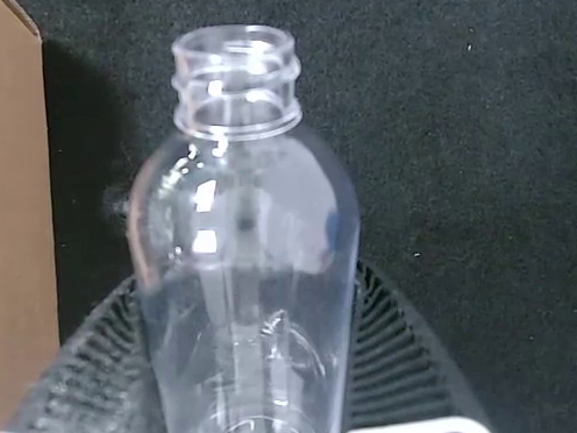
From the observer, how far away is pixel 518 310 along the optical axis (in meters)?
0.180

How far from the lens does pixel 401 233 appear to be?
0.184m

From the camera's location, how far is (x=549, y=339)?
0.585ft

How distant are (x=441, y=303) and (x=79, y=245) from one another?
4.99 inches

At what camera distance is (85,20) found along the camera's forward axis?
0.197 metres

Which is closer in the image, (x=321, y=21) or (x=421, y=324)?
(x=421, y=324)

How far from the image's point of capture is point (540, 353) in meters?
0.178

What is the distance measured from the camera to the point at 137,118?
19.1 centimetres

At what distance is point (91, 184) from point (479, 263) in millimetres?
139

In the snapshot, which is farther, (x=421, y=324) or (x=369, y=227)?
(x=369, y=227)

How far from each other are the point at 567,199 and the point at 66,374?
0.544 ft

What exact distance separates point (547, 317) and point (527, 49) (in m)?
0.095

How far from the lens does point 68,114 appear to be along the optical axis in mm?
191

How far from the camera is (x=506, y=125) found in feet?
0.620

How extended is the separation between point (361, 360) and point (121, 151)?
120mm

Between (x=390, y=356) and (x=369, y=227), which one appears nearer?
(x=390, y=356)

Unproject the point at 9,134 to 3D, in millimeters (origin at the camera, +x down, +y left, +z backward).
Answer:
(-25, 83, -157)

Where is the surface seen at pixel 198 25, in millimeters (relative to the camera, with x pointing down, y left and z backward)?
(-72, 34, -196)

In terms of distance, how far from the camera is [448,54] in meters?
0.193

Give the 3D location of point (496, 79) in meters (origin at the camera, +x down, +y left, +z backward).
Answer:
(-0.049, -0.075, -0.191)
